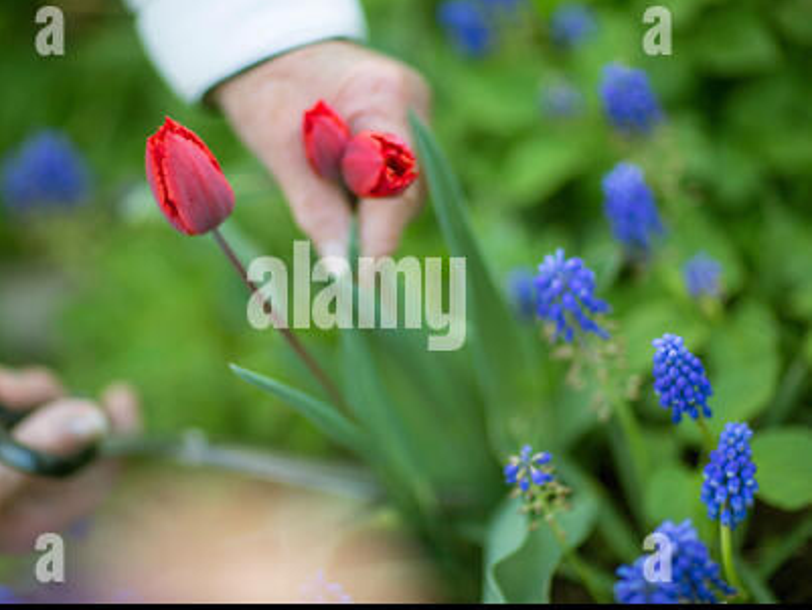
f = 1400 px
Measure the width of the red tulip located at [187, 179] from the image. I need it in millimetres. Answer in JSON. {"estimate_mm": 34}
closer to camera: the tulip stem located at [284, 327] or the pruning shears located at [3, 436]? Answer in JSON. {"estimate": "tulip stem"}
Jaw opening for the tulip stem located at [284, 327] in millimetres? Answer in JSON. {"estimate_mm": 6}
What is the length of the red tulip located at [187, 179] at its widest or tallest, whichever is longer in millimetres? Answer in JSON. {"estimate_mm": 55}
